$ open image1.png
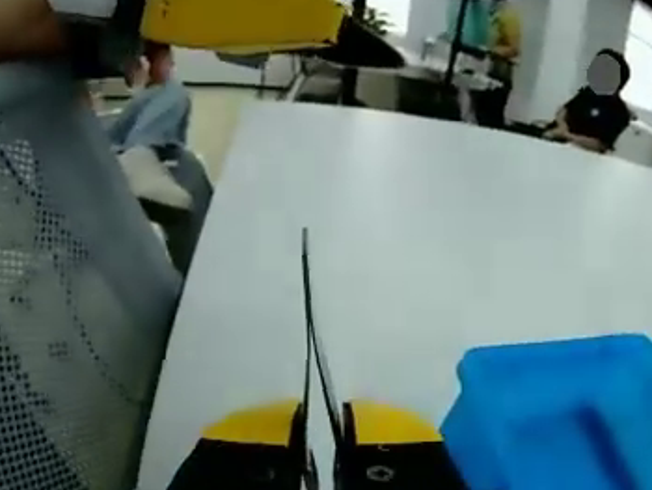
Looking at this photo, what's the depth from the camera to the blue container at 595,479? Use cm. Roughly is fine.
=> The blue container at 595,479 sits about 13 cm away.
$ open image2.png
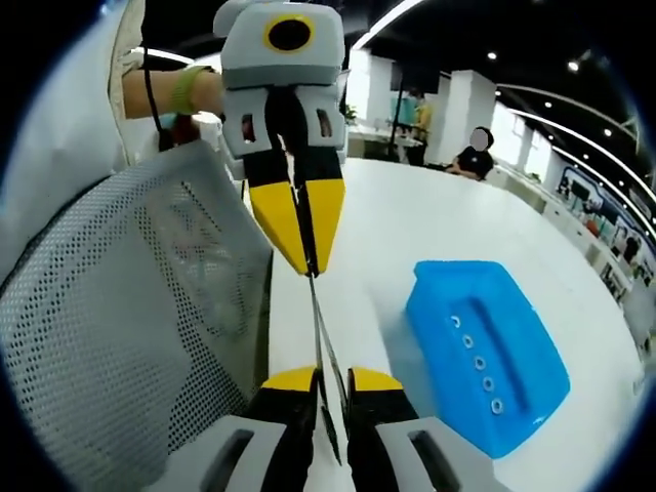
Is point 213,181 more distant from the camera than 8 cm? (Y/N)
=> Y
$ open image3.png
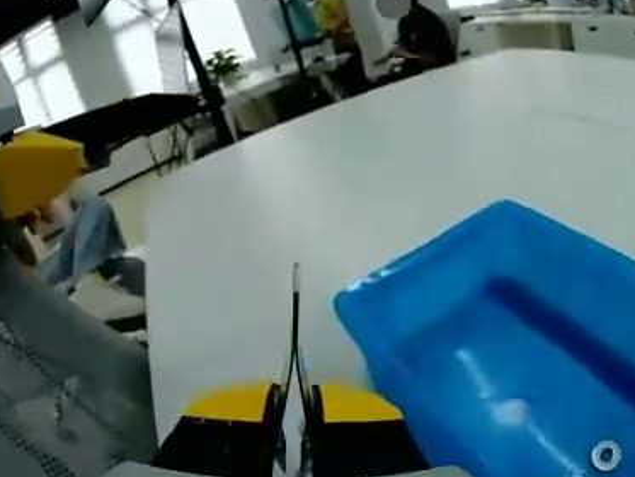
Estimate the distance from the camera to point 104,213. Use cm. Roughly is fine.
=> I'd estimate 97 cm.
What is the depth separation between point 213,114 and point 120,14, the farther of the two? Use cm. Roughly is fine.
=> Point 120,14 sits 213 cm further back.
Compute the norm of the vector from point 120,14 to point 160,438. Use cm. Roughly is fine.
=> Close to 446 cm.
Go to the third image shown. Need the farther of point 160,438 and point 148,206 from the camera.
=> Point 148,206, I'd say.
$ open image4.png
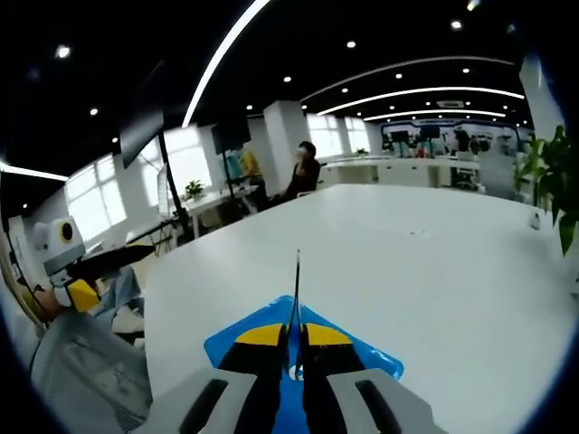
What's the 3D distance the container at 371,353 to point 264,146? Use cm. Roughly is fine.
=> Somewhere around 488 cm.
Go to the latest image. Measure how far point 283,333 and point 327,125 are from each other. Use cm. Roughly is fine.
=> It's about 612 cm.
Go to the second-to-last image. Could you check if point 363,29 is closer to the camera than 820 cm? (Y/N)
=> Y
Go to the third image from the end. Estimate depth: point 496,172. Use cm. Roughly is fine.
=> I'd say 213 cm.
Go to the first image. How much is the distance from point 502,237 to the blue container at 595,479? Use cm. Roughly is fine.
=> roughly 25 cm
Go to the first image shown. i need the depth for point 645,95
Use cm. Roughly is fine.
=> I'd estimate 363 cm.
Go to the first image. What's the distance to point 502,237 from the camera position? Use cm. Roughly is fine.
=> 34 cm or so.
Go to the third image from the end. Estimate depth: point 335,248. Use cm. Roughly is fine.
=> Point 335,248 sits about 27 cm away.
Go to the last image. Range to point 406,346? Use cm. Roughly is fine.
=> Close to 16 cm.
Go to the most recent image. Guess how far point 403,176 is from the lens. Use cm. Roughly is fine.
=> Looks like 213 cm.
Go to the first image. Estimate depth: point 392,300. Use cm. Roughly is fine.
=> Depth: 25 cm.
